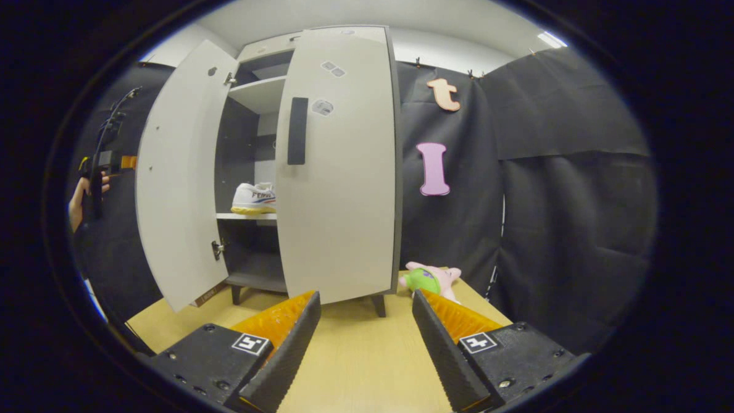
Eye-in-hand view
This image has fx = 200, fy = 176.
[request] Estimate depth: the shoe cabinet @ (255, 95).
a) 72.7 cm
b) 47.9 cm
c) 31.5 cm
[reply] b
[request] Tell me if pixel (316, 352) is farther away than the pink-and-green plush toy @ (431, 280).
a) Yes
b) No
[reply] b
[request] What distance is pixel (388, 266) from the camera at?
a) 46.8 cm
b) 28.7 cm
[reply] a
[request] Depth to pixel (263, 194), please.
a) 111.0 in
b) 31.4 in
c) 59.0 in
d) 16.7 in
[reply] d
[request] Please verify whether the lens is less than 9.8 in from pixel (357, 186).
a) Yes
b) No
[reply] b
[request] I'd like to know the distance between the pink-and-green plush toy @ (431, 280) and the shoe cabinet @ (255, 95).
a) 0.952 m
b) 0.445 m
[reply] a
